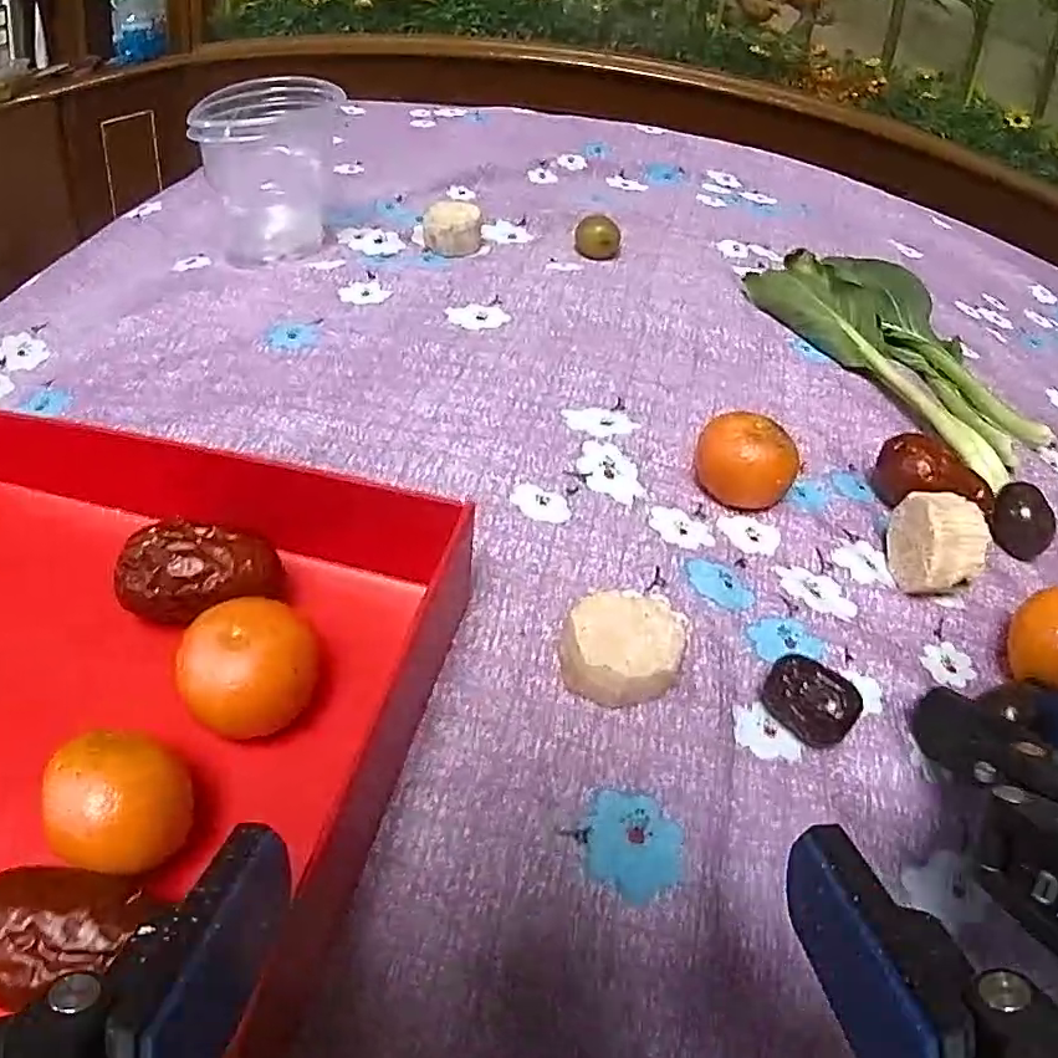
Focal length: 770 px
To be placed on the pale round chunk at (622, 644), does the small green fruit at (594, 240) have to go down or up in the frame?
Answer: down
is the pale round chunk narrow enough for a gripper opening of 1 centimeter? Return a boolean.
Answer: false
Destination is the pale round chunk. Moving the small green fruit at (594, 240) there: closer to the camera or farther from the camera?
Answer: closer
